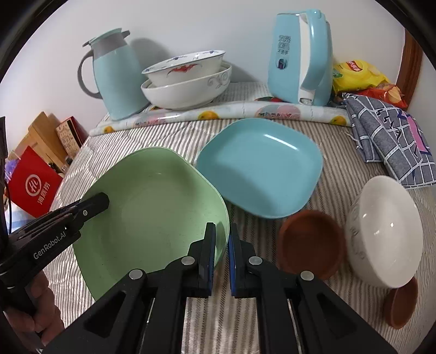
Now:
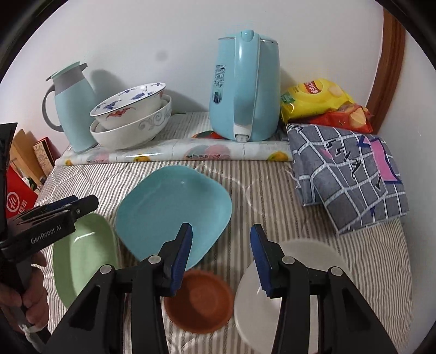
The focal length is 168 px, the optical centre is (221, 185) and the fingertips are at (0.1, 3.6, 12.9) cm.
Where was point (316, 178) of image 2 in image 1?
[376, 137]
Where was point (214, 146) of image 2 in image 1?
[284, 106]
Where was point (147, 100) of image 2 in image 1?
[212, 60]
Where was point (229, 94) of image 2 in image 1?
[294, 62]
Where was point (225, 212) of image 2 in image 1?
[314, 163]
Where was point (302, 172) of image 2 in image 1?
[362, 133]
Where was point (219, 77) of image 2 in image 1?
[284, 46]
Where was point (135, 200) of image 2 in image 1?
[216, 150]
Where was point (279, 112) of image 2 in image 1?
[331, 83]
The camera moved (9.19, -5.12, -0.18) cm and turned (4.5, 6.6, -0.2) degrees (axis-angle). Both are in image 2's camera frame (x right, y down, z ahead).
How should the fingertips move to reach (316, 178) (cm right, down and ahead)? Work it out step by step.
Same point in image 1: (376, 137)
Lens distortion: too large to triangulate
Depth ≈ 20.4 cm
Right of the camera ≈ 13.0 cm
Down from the camera ≈ -0.9 cm
From the fingertips = (right, down, depth) - fingertips = (13.0, -0.9, 20.4) - (0.1, 3.6, 12.9) = (12.9, -4.5, 7.5) cm
Would closing now pinch that exact spot? no
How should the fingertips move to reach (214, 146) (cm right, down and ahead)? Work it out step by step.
Same point in image 1: (284, 106)
Lens distortion: too large to triangulate
Depth ≈ 27.8 cm
Right of the camera ≈ -1.2 cm
Down from the camera ≈ -6.6 cm
From the fingertips = (right, down, depth) - fingertips = (-1.2, -6.6, 27.8) - (0.1, 3.6, 12.9) = (-1.3, -10.2, 14.9) cm
Would closing now pinch that exact spot? no
